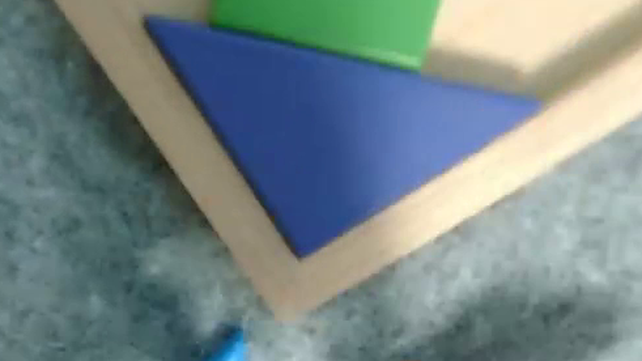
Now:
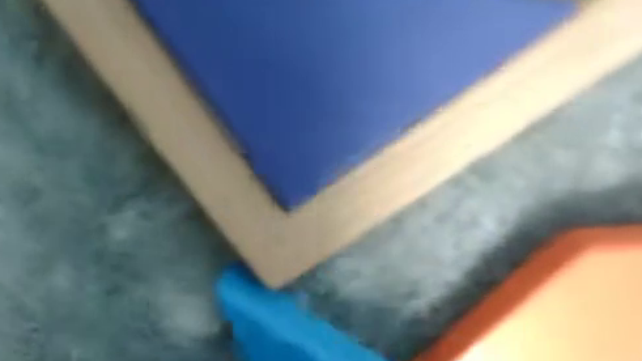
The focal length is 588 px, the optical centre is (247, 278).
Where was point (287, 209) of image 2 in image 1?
[298, 256]
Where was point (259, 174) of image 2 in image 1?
[277, 224]
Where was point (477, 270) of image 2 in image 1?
[457, 314]
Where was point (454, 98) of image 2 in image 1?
[445, 172]
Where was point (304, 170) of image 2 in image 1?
[316, 223]
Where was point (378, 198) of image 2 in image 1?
[377, 250]
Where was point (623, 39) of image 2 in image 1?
[584, 132]
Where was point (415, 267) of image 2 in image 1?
[402, 309]
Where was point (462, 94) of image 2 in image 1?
[451, 169]
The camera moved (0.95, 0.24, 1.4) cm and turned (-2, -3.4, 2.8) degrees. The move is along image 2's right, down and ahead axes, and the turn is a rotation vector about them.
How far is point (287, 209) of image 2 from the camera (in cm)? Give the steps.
Same point in image 1: (298, 256)
Lens distortion: small
Corrected for the turn = (298, 256) rotated by (2, 3.4, -2.8) degrees = (332, 232)
Shift in x = 332 − 287 = 45 px
Pixels from centre = 332 − 247 = 85 px
Depth = (focal length × move right − pixels from centre × move ahead) / shift = (588 × 0.95 − 85 × 1.4) / 45 = (558.6 − 119) / 45 = 439.6 / 45 = 9.8 cm
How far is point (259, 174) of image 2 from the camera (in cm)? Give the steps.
Same point in image 1: (277, 224)
Lens distortion: small
Corrected for the turn = (277, 224) rotated by (2, 3.4, -2.8) degrees = (309, 201)
Shift in x = 309 − 259 = 50 px
Pixels from centre = 309 − 247 = 62 px
Depth = (focal length × move right − pixels from centre × move ahead) / shift = (588 × 0.95 − 62 × 1.4) / 50 = (558.6 − 86.8) / 50 = 471.8 / 50 = 9.4 cm
